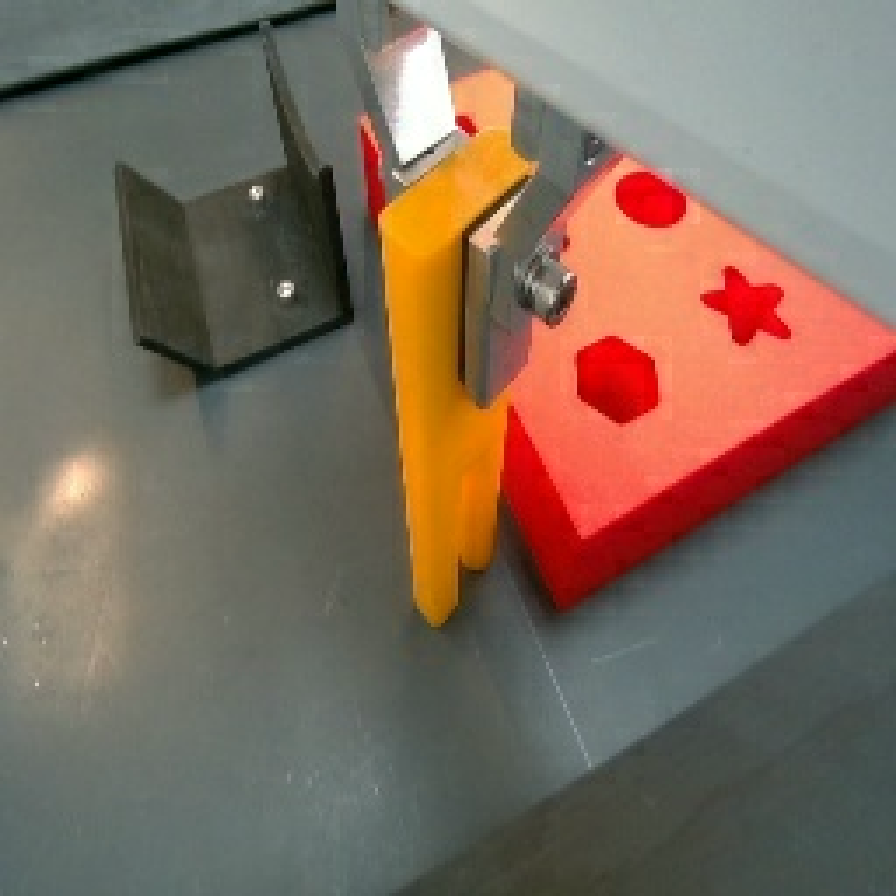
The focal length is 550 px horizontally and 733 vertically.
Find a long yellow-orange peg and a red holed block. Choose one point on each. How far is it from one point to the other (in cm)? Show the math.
Long yellow-orange peg: at (453, 453), depth: about 17.6 cm
Red holed block: at (691, 365), depth: about 22.4 cm
Gap in the image plane: about 10.3 cm
Depth gap = 22.4 - 17.6 = 4.8 cm
Total distance = sqrt(gap in the image plane^2 + depth gap^2) = sqrt(10.3^2 + 4.8^2) = 11.4 cm
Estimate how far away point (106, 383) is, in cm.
29.4
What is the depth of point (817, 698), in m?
0.19
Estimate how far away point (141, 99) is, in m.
0.42
